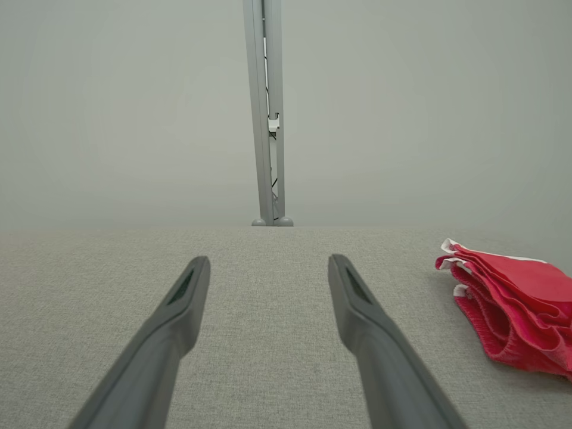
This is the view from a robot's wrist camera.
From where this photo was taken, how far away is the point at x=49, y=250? 420 mm.
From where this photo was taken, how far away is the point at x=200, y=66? 638 mm.
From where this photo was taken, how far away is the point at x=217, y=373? 228 mm.
